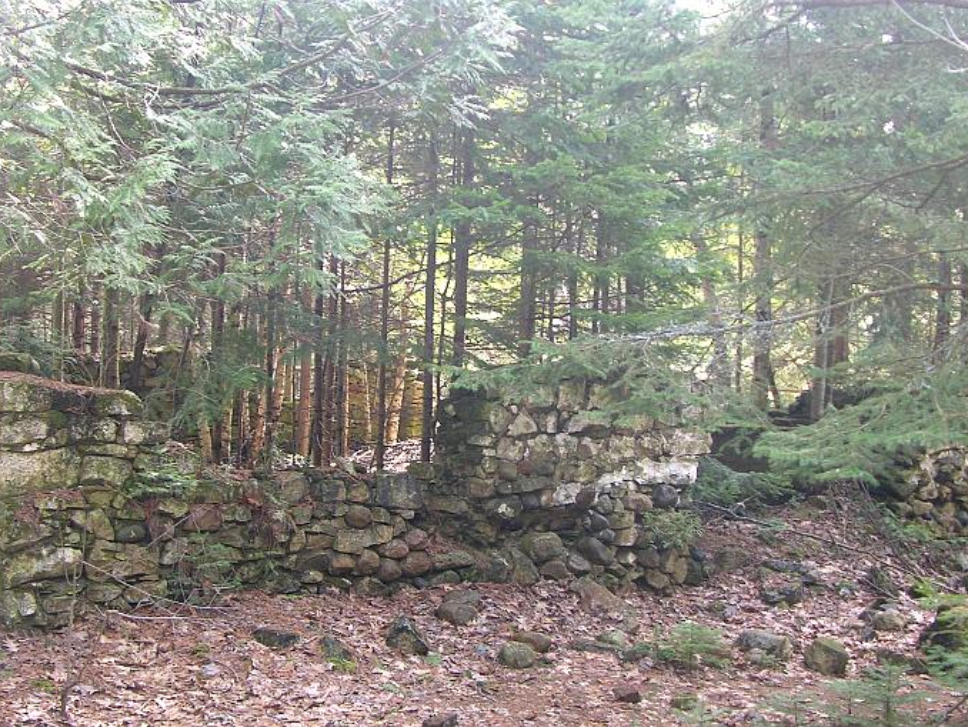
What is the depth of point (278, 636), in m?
6.703
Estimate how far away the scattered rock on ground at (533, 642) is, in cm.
735.5
